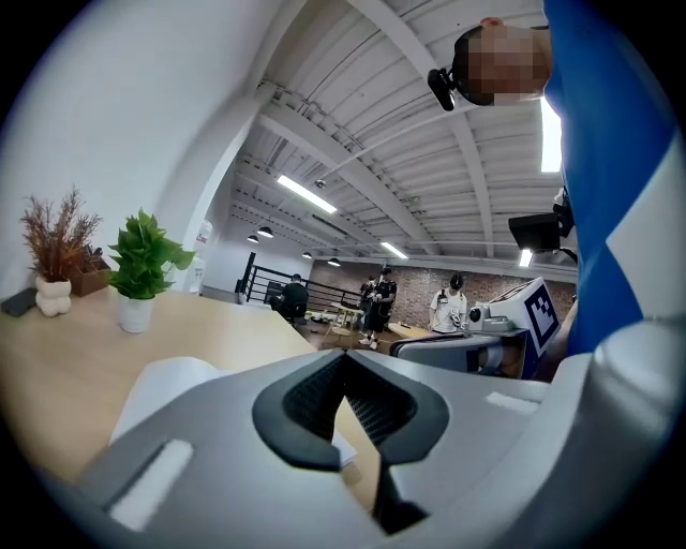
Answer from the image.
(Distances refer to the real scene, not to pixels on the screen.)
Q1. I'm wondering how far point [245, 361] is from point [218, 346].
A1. 10.3 cm

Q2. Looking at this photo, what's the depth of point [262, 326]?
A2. 66.6 cm

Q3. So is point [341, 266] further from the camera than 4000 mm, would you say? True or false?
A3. True

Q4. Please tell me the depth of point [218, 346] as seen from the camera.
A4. 37.6 cm

